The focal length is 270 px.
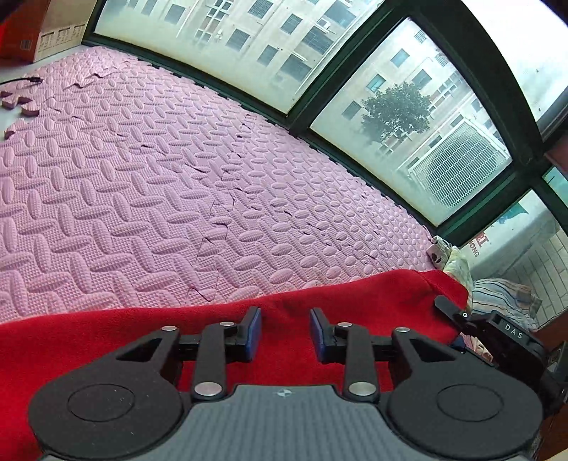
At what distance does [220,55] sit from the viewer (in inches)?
17.56

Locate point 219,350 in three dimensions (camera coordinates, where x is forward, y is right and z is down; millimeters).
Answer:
(80, -22, 33)

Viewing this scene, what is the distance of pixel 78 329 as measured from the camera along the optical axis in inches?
3.98

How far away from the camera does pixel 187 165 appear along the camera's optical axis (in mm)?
284

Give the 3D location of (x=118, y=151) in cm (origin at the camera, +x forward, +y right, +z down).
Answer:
(23.1, -18.2, -10.7)

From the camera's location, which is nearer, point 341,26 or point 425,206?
point 341,26

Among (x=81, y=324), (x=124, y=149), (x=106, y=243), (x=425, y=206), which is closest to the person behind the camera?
(x=81, y=324)

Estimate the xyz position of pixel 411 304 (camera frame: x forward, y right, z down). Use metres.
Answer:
(0.236, 0.124, 0.053)

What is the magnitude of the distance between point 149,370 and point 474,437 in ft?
0.277

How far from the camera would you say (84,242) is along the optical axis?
0.160 m

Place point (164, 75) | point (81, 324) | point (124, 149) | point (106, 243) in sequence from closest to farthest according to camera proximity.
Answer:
point (81, 324)
point (106, 243)
point (124, 149)
point (164, 75)

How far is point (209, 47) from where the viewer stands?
0.428 m

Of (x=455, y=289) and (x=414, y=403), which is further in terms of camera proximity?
(x=455, y=289)

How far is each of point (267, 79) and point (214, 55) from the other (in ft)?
0.432

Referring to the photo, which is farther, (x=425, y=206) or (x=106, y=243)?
(x=425, y=206)

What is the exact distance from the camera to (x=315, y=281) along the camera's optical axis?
11.46 inches

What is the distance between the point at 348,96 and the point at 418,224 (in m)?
0.406

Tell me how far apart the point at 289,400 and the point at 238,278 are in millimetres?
181

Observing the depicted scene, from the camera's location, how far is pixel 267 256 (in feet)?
0.888

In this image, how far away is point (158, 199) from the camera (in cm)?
22.9

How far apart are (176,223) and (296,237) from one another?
14.7 centimetres

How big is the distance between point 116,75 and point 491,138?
902 mm

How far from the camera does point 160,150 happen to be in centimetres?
27.1
